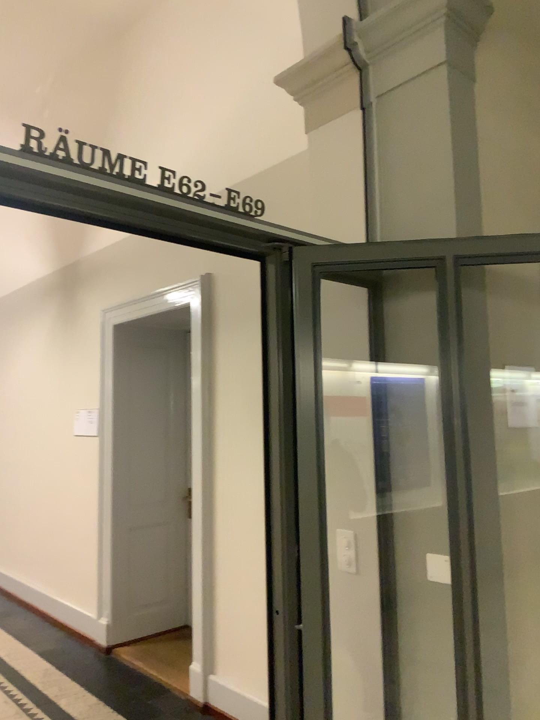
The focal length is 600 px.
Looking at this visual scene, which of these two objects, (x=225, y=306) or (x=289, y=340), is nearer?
(x=289, y=340)

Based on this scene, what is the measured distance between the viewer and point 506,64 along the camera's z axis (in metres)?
2.25

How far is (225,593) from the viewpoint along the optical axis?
130 inches

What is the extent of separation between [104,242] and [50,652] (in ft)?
10.00

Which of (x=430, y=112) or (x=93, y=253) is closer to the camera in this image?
(x=430, y=112)

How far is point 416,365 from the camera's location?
6.50ft

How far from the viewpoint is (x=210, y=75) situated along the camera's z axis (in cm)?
379

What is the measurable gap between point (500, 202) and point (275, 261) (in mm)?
899

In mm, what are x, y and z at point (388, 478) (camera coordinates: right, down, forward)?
(401, 424, 2010)

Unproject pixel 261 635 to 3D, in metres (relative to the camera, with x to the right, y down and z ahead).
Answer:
(-0.04, 1.48, 3.12)

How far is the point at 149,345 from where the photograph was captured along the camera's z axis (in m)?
4.67

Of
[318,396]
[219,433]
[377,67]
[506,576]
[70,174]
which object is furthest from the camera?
[219,433]

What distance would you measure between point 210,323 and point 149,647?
7.98ft

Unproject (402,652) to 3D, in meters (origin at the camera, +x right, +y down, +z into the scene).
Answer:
(0.43, 0.97, 1.93)

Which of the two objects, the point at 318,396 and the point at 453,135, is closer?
the point at 318,396

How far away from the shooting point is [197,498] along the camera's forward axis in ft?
11.3

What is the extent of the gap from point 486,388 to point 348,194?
85 centimetres

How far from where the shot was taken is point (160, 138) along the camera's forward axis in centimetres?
423

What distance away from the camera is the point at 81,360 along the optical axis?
4.70m

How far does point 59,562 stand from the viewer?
478 cm

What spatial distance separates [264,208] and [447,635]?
228cm

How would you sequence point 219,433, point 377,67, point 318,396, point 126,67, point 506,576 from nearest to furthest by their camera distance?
1. point 318,396
2. point 506,576
3. point 377,67
4. point 219,433
5. point 126,67

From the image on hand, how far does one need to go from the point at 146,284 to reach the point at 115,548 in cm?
193
